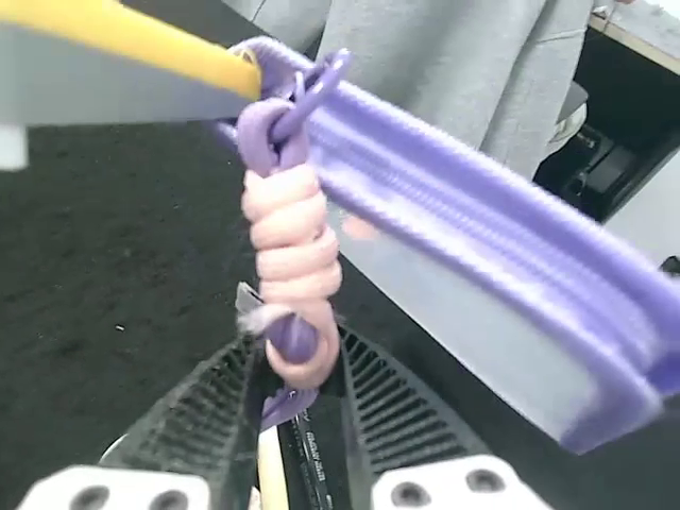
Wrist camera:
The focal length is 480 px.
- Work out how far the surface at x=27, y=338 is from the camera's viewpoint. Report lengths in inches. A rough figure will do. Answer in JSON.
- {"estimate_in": 10}
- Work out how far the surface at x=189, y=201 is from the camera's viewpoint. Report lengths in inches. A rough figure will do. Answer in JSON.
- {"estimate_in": 13}
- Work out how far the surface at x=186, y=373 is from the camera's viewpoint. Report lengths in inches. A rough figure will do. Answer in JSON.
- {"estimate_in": 10}
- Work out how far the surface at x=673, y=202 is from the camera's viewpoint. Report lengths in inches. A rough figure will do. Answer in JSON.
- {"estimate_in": 59}
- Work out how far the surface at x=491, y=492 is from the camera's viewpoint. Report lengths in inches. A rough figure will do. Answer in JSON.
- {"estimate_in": 3}
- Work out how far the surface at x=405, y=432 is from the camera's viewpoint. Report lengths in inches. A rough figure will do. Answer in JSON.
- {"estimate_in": 4}
